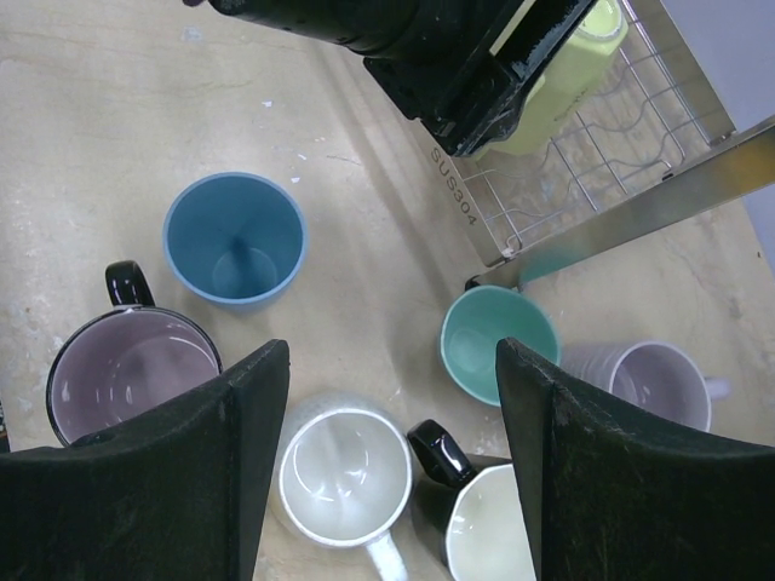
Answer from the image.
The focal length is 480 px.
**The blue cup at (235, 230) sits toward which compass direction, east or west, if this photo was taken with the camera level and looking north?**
west

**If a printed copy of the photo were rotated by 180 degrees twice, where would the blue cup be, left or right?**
left

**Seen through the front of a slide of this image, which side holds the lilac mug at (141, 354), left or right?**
left

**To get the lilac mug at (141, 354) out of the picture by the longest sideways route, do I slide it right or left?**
right

